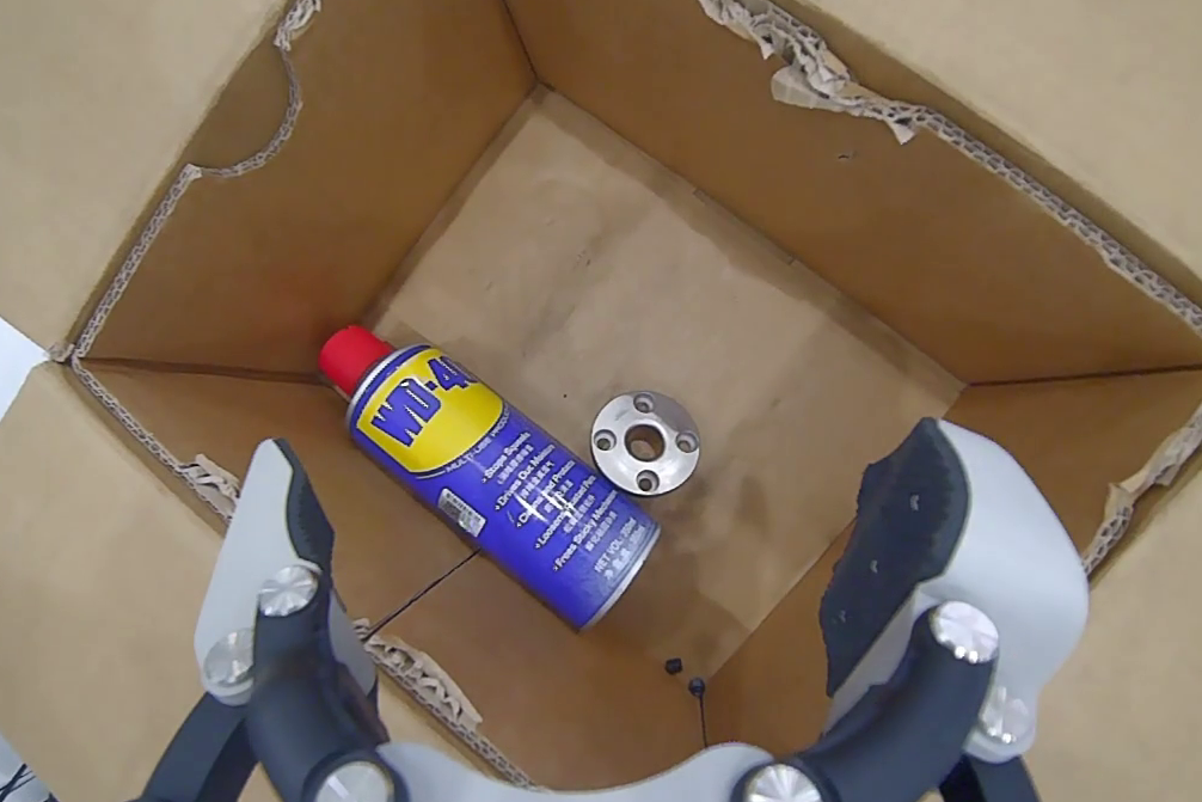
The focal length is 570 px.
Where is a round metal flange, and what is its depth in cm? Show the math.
Position in the image: (643, 434)
Opposite edges: (606, 403), (683, 480)
Span in pixels = sqrt((683 - 606)^2 + (480 - 403)^2) = 109 px
Physical span: about 5.4 cm
Depth = focal length * physical span / span in pixels = 570 * 5.4 / 109 = 28.2 cm
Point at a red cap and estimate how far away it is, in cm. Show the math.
Position in the image: (351, 350)
Opposite edges: (328, 379), (371, 334)
Span in pixels = sqrt((371 - 328)^2 + (379 - 334)^2) = 62 px
Physical span: about 3.1 cm
Depth = focal length * physical span / span in pixels = 570 * 3.1 / 62 = 28.5 cm
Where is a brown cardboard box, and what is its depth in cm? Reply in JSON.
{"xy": [202, 96], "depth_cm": 18.2}
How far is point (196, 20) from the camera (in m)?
0.178
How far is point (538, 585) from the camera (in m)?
0.262
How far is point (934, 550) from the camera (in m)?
0.074
